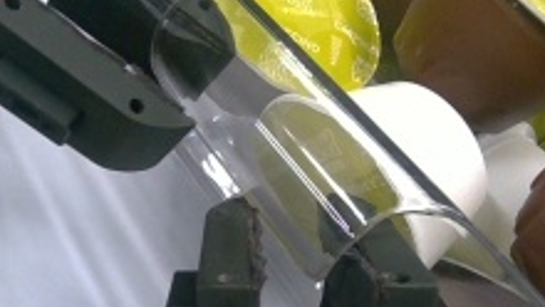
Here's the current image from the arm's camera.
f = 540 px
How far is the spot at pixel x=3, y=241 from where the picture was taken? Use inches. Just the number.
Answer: 6.9
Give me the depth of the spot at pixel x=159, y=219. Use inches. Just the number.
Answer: 7.4
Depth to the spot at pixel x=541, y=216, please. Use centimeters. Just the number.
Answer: 9.6
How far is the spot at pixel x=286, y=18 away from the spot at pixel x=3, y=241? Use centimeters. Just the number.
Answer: 12.1
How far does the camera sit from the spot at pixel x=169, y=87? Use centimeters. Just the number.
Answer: 10.8
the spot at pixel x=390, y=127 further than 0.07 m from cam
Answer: Yes.
